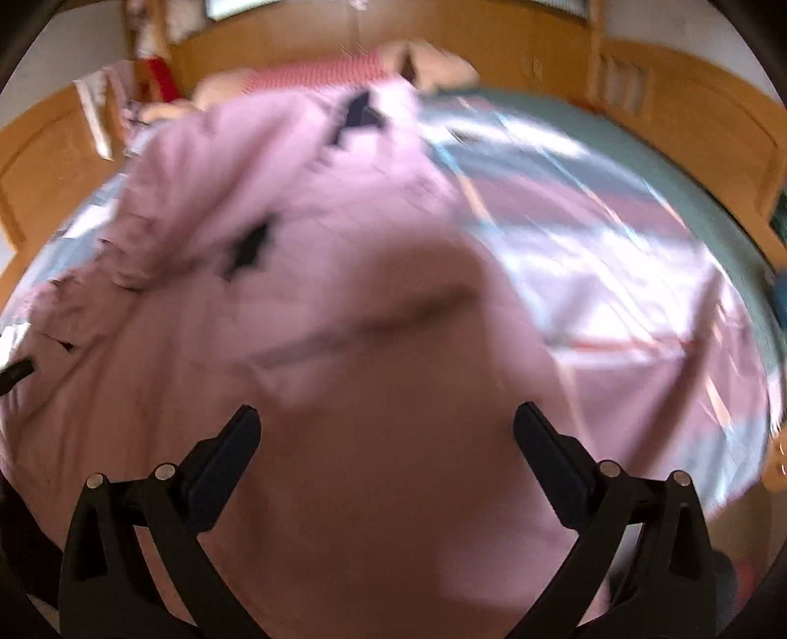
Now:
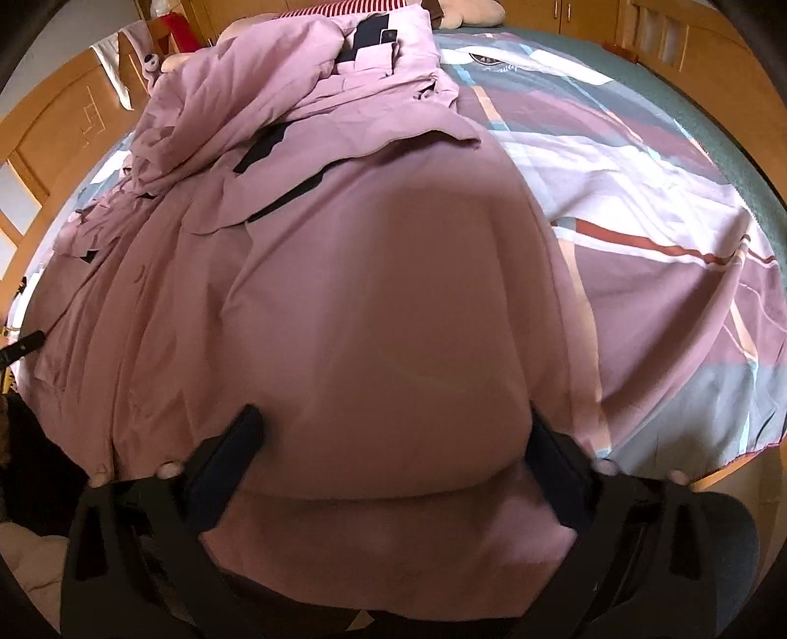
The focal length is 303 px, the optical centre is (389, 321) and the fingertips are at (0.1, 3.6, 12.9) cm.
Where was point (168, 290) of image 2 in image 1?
[167, 418]
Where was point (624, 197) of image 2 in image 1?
[610, 299]
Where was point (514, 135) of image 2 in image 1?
[504, 237]
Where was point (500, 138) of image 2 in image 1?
[493, 246]
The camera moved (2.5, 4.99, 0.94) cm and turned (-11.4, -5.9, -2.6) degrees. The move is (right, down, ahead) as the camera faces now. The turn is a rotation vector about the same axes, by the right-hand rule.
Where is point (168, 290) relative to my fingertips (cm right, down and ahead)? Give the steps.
Match in image 1: (167, 418)
Lens distortion: too large to triangulate
Depth ≈ 18.5 cm
Right of the camera ≈ -16.8 cm
Down from the camera ≈ -2.3 cm
Offset = (right, down, depth) - fingertips = (-16.8, -2.3, 18.5) - (0.1, 3.6, 12.9) = (-16.9, -5.9, 5.6) cm
Is that point where the fingertips would close? no
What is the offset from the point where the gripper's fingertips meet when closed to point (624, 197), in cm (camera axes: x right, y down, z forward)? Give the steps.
Match in image 1: (610, 299)
Lens distortion: too large to triangulate
Depth ≈ 17.7 cm
Right of the camera ≈ 19.3 cm
Down from the camera ≈ -10.2 cm
Offset = (right, down, depth) - fingertips = (19.3, -10.2, 17.7) - (0.1, 3.6, 12.9) = (19.2, -13.8, 4.8) cm
Is that point where the fingertips would close? no
